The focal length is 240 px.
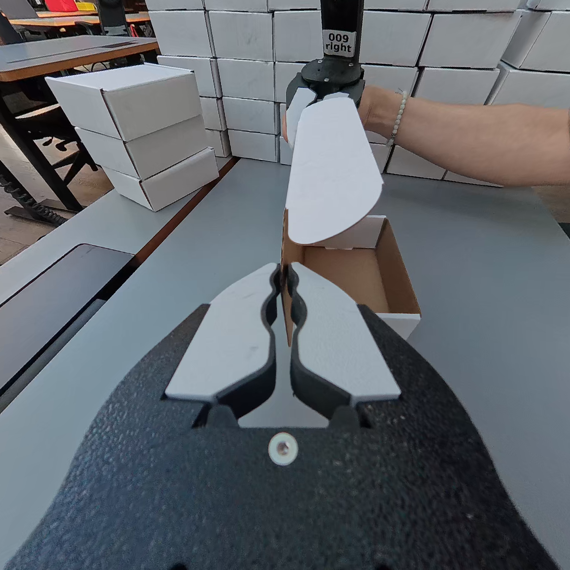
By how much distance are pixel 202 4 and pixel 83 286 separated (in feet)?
1.499

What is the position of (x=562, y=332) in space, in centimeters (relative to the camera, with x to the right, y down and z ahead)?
(29.9, 5.1, 25.8)

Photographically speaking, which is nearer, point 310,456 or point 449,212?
point 310,456

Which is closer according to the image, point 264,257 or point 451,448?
point 451,448

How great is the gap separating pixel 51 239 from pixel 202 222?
22.1 cm

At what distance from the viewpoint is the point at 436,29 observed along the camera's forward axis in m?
0.329

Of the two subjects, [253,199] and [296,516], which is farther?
[253,199]

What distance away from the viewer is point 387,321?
21.1 centimetres

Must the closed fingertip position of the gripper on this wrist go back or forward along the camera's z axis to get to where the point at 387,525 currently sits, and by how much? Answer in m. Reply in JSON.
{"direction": "back", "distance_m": 0.103}

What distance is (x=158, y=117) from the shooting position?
338 millimetres

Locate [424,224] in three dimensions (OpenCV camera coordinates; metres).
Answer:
(0.222, -0.096, 0.382)

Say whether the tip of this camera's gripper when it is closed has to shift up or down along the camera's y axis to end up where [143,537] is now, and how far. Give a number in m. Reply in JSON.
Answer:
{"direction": "down", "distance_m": 0.051}

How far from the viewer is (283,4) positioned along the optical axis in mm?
340

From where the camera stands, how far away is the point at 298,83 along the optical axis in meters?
0.300

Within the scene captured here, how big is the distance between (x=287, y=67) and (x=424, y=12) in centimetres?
19.6

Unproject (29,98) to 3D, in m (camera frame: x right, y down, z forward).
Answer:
(-1.249, -0.913, 1.171)

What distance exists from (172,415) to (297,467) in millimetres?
32

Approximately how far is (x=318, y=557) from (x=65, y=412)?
270 mm

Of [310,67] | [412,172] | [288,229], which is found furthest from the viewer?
[412,172]

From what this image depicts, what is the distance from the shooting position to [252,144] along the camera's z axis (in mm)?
504

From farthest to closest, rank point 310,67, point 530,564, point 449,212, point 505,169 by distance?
point 449,212
point 505,169
point 310,67
point 530,564

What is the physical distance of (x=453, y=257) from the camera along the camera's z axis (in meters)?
0.334

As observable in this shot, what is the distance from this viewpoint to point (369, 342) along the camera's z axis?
0.255 feet

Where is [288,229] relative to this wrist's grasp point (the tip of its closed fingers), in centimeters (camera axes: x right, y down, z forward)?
(0.2, -1.9, -1.4)

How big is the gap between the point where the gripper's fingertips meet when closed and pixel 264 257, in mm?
194

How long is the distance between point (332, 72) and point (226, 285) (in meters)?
0.293

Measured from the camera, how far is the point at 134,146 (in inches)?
13.00
